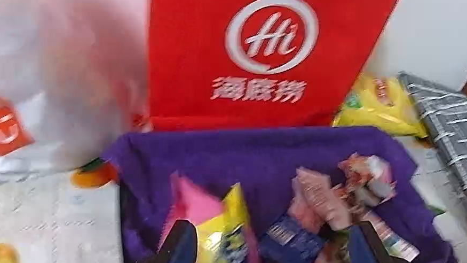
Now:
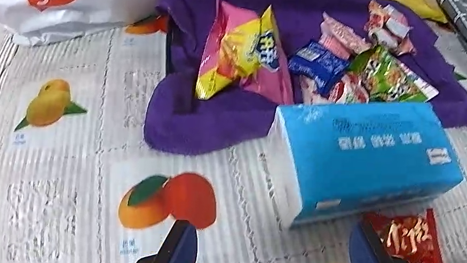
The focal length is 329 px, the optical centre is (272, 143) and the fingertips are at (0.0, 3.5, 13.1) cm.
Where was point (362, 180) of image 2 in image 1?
out of view
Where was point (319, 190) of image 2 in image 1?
out of view
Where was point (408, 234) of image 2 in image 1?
out of view
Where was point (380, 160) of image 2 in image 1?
out of view
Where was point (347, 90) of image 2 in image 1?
out of view
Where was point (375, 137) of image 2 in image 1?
out of view
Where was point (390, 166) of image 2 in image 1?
out of view
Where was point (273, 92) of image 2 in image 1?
out of view
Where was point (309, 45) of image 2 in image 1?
[281, 221]
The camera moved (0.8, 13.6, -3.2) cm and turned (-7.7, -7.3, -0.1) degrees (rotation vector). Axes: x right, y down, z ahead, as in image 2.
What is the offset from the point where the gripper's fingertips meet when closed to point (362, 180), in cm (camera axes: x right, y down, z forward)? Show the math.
Same point in image 1: out of view, so can't triangulate
Depth ≈ 23.2 cm
Right of the camera ≈ 6.5 cm
Down from the camera ≈ 2.7 cm
Offset = (right, down, depth) - fingertips = (6.5, 2.7, 23.2) - (0.0, 3.5, 13.1) = (6.5, -0.8, 10.1) cm
Between the fingers? no
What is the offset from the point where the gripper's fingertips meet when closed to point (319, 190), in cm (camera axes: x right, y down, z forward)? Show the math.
Same point in image 1: out of view, so can't triangulate
Depth ≈ 22.3 cm
Right of the camera = (x - centre x) · depth / focal length = (319 - 272) · 22.3 / 329 = 3.2 cm
Down from the camera = (y - centre y) · depth / focal length = (190 - 143) · 22.3 / 329 = 3.2 cm
Offset = (right, down, depth) - fingertips = (3.2, 3.2, 22.3) - (0.0, 3.5, 13.1) = (3.2, -0.3, 9.2) cm
Between the fingers? no
